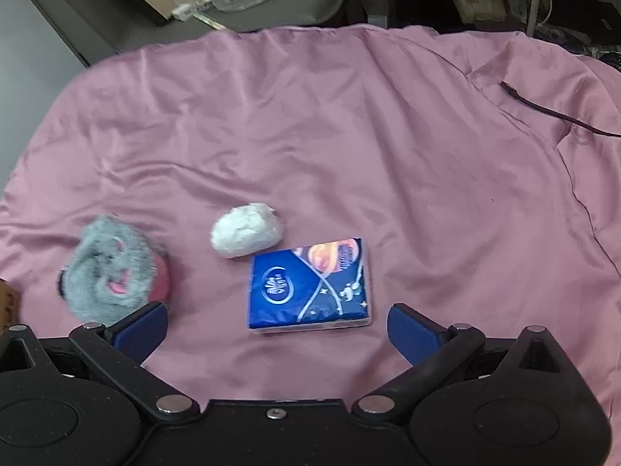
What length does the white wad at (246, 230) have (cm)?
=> 4.7 cm
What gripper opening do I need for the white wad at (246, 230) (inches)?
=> 1.3 in
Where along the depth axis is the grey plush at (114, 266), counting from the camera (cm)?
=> 21.9 cm
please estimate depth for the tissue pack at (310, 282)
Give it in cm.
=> 19.6 cm
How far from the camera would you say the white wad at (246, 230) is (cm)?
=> 21.4 cm
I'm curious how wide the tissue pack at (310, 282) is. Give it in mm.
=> 71 mm
